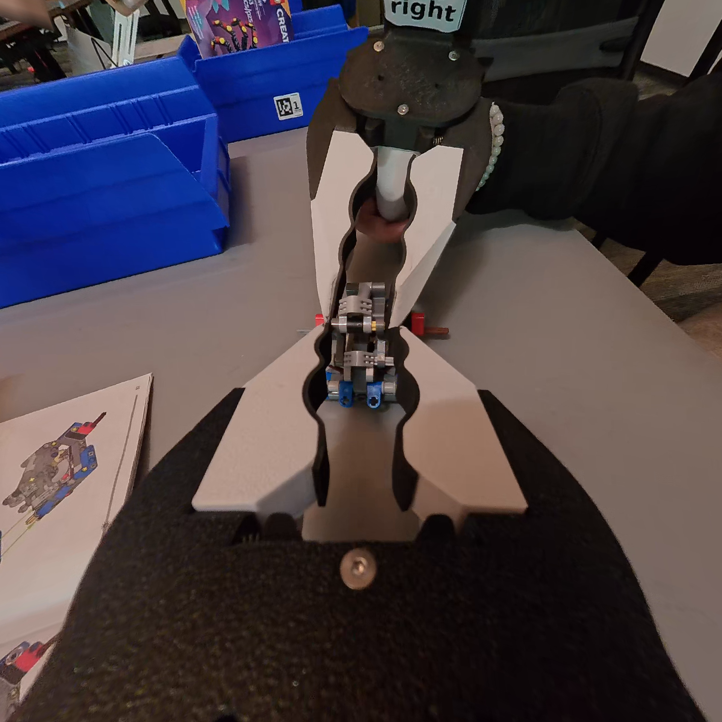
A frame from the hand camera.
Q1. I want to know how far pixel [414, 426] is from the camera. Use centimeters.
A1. 8.2 centimeters

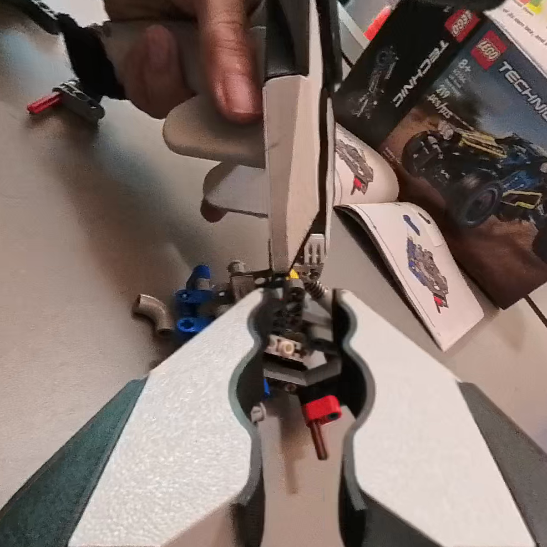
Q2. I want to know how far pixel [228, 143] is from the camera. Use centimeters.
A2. 17.2 centimeters

